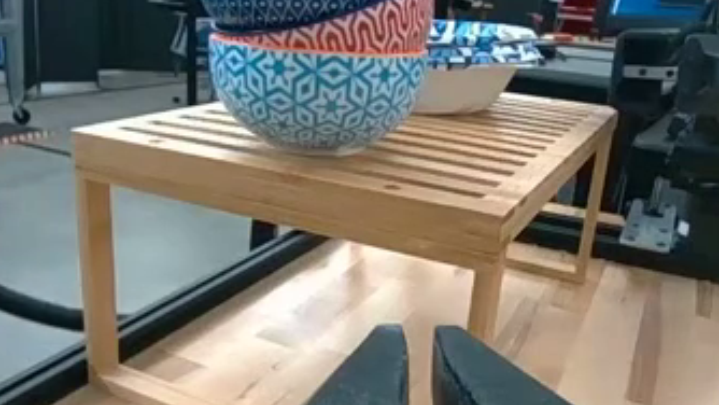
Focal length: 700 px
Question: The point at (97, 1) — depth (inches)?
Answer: 210.3 in

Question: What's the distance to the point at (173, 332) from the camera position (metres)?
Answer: 0.510 m

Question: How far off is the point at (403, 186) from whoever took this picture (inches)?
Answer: 12.6 in

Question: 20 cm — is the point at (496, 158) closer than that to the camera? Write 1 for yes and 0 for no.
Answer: 0

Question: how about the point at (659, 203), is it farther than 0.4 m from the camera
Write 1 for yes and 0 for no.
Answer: 1

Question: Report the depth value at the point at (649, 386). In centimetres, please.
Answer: 48.4 cm

